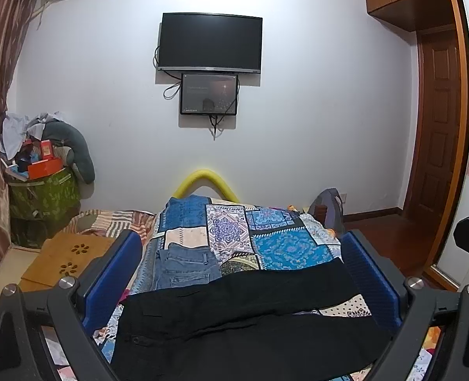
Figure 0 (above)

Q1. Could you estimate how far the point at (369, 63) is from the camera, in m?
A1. 1.7 meters

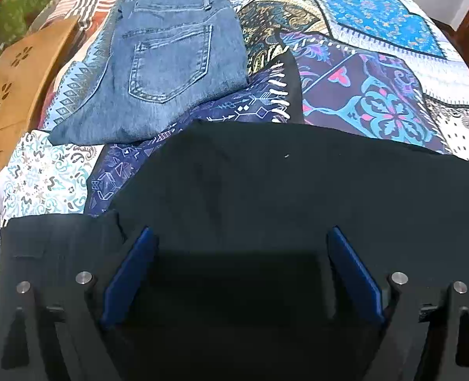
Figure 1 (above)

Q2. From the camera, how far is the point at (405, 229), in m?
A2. 0.1 meters

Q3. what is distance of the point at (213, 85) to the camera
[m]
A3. 0.2 meters

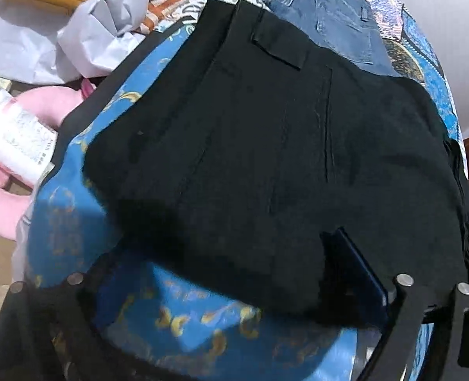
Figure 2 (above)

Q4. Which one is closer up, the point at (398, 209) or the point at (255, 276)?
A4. the point at (255, 276)

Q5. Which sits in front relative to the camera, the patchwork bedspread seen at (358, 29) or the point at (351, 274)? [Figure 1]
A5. the point at (351, 274)

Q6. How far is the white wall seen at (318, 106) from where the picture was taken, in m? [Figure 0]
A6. 1.8 meters

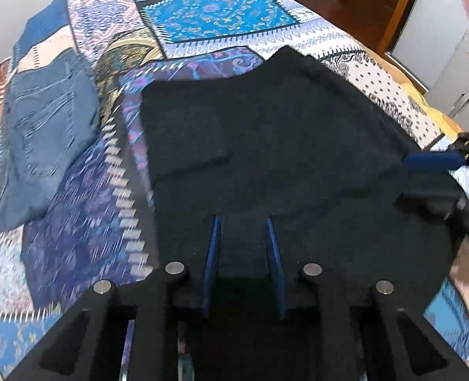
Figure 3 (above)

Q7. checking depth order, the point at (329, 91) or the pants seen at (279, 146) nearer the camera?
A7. the pants seen at (279, 146)

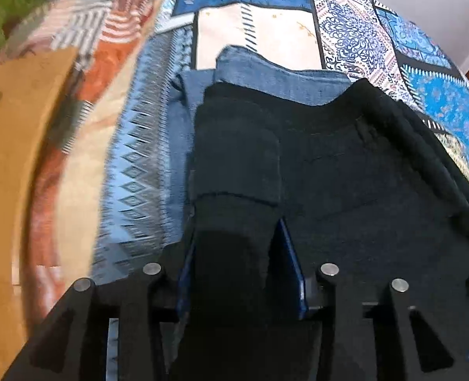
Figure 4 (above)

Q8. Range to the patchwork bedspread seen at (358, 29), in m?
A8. 0.3 meters

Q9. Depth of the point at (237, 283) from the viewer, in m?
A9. 0.1 meters

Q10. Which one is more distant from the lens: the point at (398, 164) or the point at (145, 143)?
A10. the point at (145, 143)

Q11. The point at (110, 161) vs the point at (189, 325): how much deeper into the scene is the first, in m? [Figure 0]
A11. 1.2 meters

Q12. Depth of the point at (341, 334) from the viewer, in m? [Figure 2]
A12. 0.1 meters

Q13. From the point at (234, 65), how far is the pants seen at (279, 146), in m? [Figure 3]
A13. 0.2 meters

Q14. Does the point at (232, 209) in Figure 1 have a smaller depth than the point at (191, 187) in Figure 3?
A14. yes

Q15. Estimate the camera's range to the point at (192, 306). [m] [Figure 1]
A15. 0.1 meters

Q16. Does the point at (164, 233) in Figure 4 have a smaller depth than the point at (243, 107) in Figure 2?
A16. no

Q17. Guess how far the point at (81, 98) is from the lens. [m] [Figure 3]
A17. 0.3 meters

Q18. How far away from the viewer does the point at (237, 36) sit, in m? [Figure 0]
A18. 1.5 meters

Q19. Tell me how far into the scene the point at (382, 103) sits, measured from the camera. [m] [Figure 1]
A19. 0.2 meters

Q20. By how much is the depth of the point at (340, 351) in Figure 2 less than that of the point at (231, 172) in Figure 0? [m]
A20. 1.8 meters

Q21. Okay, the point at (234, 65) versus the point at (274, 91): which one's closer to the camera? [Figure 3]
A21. the point at (274, 91)

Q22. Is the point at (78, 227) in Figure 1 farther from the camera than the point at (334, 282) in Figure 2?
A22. yes

